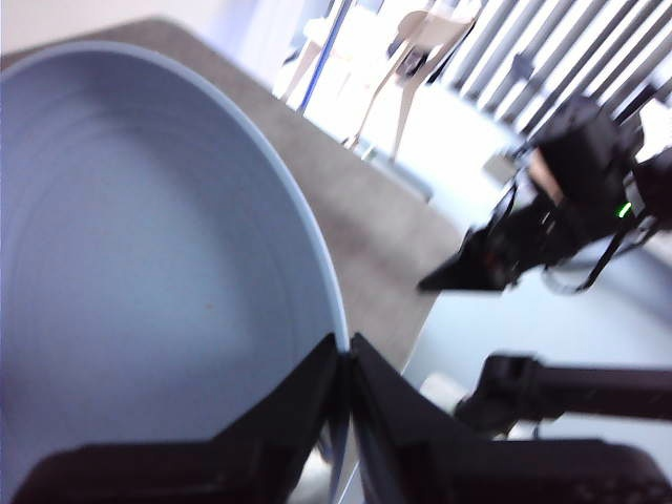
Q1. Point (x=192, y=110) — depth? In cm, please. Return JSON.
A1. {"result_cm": 15.1}

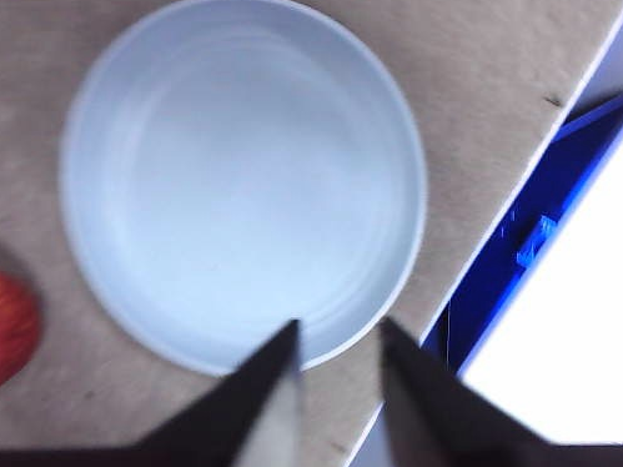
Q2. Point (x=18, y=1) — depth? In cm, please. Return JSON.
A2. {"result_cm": 34.5}

